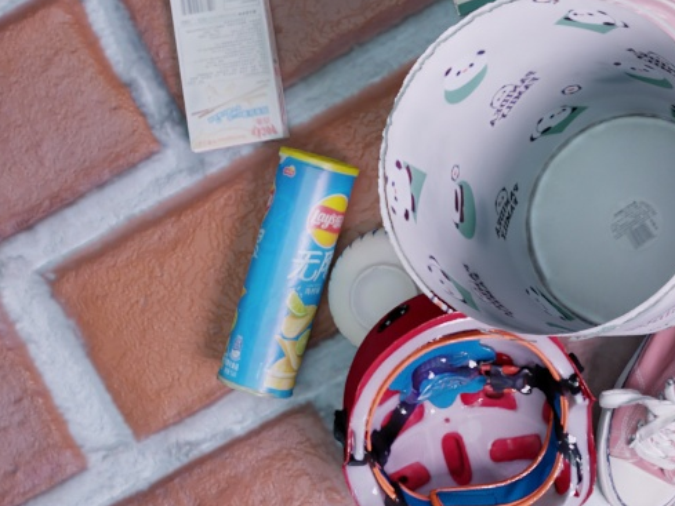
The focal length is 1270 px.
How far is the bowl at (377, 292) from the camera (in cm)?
109.8
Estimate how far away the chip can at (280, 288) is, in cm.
110.5
